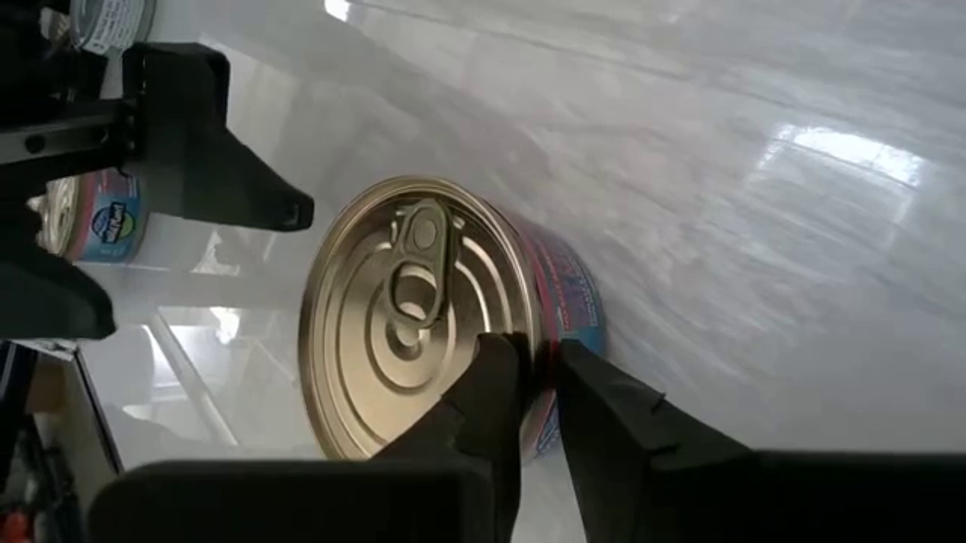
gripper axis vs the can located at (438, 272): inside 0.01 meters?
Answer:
No
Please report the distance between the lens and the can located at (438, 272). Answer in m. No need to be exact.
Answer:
0.12 meters
